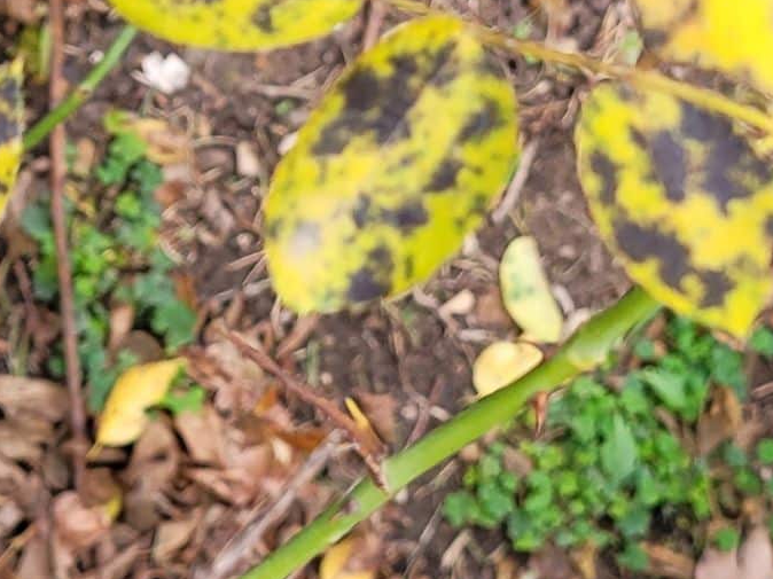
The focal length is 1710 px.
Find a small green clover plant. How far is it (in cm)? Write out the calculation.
Pixel: (625, 459)
Edges: (452, 522), (771, 343)
Size in pixels = √((771 - 452)² + (522 - 343)²) = 366 px
Physical size ≈ 8.8 cm
Depth = focal length · physical size / size in pixels = 1710 · 8.8 / 366 = 41.1 cm
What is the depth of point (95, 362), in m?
0.383
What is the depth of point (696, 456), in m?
0.416
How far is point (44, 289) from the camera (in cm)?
38.6
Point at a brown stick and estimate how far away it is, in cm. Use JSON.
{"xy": [59, 216], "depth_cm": 38.2}
